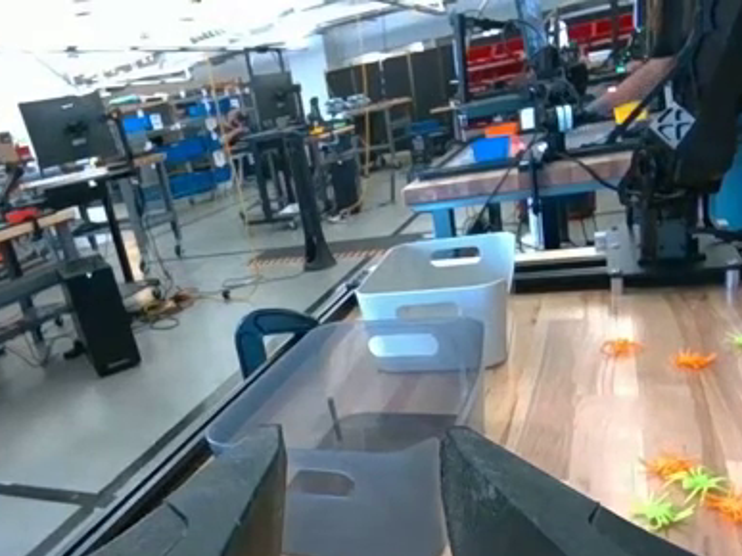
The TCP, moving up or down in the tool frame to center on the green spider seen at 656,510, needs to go 14.9 cm down.
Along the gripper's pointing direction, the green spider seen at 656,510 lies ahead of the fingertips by 20.2 cm.
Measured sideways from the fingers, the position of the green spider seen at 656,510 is 18.4 cm to the right.
